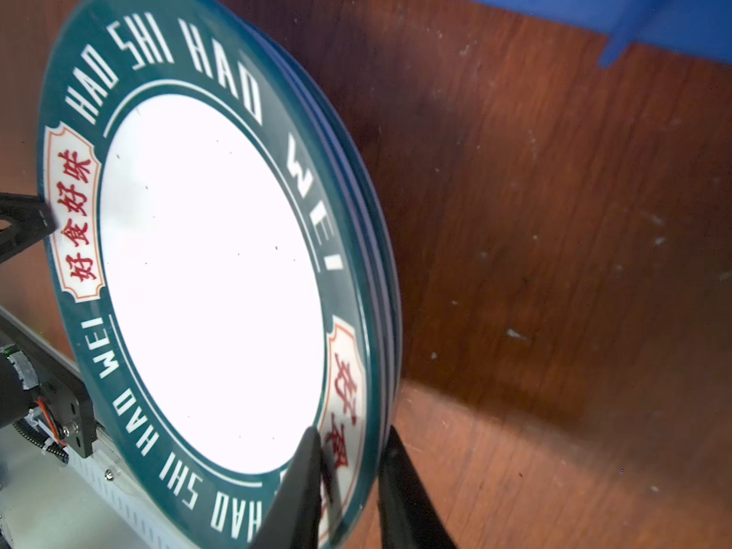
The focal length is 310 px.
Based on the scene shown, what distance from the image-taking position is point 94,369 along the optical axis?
0.545ft

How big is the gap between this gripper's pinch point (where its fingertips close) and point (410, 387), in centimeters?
3.6

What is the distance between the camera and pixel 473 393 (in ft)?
0.367

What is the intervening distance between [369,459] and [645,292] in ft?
0.272

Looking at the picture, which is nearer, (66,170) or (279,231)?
(279,231)

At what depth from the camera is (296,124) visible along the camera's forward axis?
66 mm

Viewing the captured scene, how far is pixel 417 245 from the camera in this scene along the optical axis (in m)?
0.107

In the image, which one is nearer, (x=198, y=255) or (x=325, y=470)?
(x=325, y=470)

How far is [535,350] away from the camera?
0.328 feet

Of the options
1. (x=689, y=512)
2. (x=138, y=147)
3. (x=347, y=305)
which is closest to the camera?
(x=347, y=305)

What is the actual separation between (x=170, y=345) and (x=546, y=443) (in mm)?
171

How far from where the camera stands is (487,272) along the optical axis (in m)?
0.100

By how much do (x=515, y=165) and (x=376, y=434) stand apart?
7.8 cm

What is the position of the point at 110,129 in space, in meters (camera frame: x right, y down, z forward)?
(-0.110, -0.059, 0.126)

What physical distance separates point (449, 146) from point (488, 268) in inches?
1.49

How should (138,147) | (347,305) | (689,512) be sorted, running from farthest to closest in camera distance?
(138,147)
(689,512)
(347,305)

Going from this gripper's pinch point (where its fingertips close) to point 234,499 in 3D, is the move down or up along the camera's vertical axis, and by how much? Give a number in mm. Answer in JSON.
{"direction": "down", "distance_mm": 50}

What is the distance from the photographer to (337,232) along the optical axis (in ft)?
0.221

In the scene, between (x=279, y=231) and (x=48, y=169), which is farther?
(x=48, y=169)

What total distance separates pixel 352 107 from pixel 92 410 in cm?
32.2

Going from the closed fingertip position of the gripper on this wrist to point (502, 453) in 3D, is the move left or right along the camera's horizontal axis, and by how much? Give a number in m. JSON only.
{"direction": "right", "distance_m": 0.054}

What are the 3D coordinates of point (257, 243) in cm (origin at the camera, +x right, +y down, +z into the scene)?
(-4.1, -1.1, 11.3)

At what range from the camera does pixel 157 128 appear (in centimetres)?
11.6

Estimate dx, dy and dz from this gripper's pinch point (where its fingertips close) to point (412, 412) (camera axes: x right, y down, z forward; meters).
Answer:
(0.024, 0.003, 0.029)

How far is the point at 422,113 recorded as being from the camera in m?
0.097

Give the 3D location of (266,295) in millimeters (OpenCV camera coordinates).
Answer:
(-39, 7, 118)

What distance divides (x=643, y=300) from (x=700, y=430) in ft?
0.119
